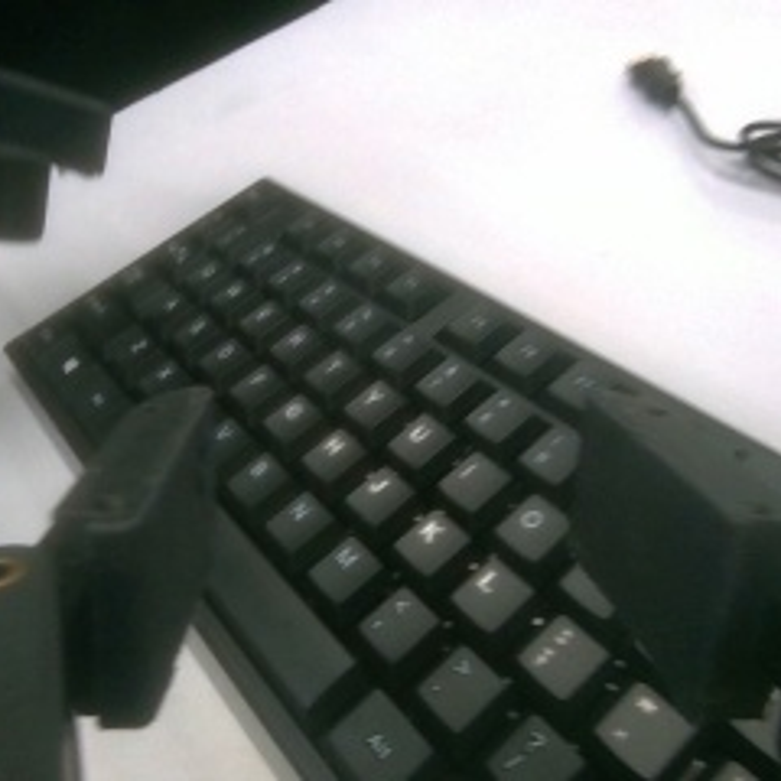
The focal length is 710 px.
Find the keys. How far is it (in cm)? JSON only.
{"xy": [392, 473], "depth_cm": 18.1}
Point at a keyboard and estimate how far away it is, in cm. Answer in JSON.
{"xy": [359, 375], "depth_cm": 20.6}
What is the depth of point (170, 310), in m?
0.25
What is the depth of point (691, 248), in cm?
24.5
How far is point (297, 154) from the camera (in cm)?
34.6
